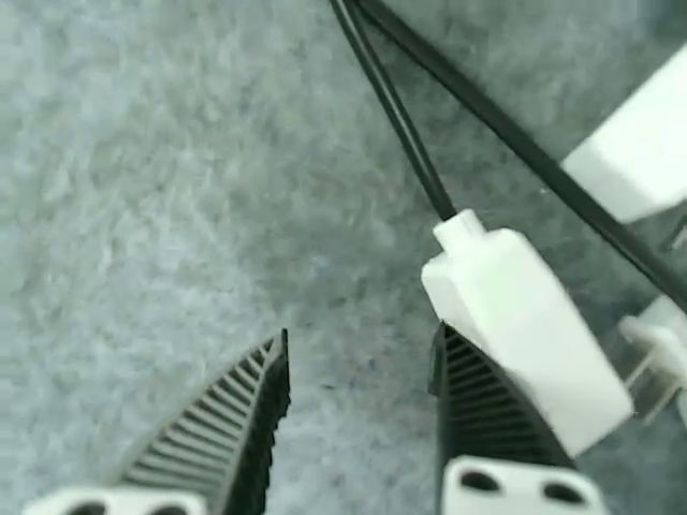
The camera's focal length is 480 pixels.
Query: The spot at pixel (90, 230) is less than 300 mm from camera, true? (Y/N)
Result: Y.
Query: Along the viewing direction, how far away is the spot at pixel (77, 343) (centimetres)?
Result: Roughly 14 cm.
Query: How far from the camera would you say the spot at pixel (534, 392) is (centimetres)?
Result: Maybe 10 cm.
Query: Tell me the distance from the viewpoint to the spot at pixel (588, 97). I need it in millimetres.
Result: Estimated at 122 mm.
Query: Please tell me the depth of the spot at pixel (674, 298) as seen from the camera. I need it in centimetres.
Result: 12 cm.
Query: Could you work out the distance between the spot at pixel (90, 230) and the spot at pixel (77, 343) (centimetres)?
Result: Around 3 cm.
